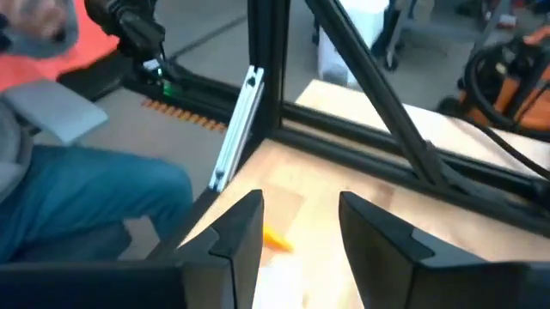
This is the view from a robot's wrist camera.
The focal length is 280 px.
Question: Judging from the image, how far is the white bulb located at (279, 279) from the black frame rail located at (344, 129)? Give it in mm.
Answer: 226 mm

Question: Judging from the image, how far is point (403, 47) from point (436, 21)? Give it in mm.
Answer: 334 mm

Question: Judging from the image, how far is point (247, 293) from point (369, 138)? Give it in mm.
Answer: 331 mm

